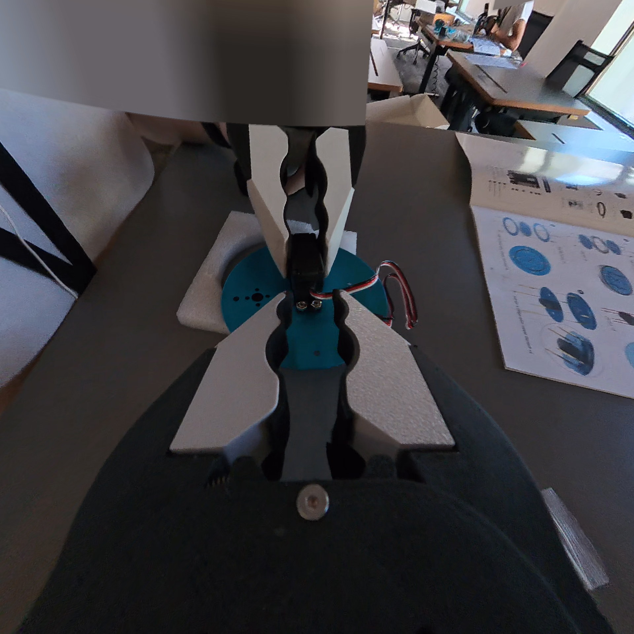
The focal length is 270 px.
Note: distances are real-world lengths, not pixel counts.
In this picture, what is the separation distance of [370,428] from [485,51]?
4.221 meters

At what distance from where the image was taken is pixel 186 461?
6.1cm

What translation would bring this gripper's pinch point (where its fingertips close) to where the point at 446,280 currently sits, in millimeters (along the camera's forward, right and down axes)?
(86, 118, -20)

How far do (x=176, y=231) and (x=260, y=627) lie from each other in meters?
0.265

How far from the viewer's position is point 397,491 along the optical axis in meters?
0.052

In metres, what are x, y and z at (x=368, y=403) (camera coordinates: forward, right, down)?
(0.074, 0.014, 0.024)

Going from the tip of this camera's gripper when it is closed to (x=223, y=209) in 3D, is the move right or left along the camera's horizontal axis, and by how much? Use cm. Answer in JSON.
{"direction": "left", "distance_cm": 9.1}

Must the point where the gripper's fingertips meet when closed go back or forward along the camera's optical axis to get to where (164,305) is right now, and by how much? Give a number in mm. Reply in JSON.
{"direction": "forward", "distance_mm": 44}

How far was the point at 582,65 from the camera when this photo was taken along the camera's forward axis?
2.106 m

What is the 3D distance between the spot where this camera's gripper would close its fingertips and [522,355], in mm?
170

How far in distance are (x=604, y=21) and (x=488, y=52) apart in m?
1.656

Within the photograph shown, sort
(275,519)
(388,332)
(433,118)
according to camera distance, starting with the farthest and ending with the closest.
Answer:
1. (433,118)
2. (388,332)
3. (275,519)

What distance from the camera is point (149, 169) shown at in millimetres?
278

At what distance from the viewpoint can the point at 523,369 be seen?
0.641 ft

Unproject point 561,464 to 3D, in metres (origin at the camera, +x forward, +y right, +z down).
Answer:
(0.161, 0.148, 0.089)

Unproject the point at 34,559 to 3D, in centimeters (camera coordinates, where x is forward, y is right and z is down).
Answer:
(11.7, -12.4, 10.7)

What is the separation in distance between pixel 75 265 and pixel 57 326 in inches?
1.78

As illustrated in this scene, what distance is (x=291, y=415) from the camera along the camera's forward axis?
0.531ft

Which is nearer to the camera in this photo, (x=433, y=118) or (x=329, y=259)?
(x=329, y=259)

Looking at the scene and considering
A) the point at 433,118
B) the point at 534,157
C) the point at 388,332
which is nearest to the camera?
the point at 388,332

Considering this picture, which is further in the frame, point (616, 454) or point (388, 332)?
point (616, 454)

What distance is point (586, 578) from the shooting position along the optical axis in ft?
0.427

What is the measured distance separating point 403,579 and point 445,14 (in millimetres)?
5011

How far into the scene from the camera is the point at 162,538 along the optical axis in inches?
1.80

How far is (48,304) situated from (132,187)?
137mm

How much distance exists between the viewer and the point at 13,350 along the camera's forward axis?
0.546 feet

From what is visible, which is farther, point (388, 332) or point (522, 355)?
point (522, 355)
